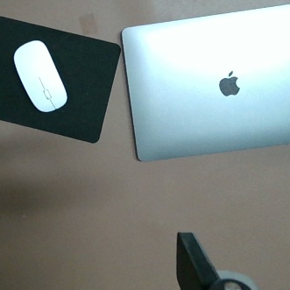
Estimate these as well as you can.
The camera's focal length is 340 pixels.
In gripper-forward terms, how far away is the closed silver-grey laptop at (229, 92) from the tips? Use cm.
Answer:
Approximately 36.3 cm
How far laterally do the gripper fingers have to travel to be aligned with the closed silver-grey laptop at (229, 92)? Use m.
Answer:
Right: 0.208 m
